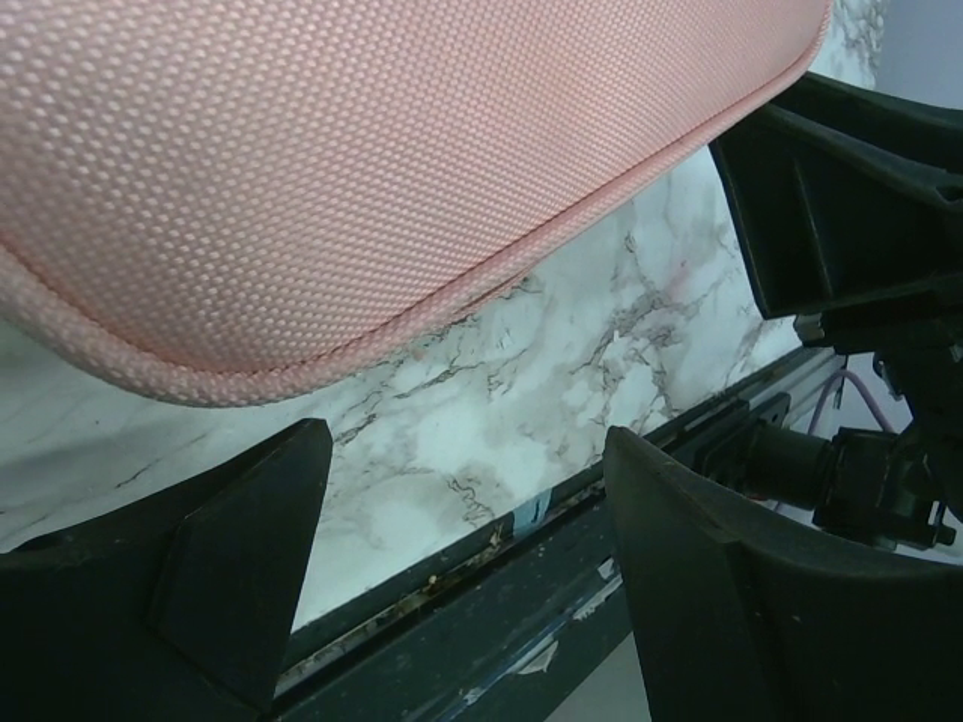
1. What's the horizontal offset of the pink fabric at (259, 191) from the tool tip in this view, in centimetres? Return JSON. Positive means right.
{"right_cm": -3}
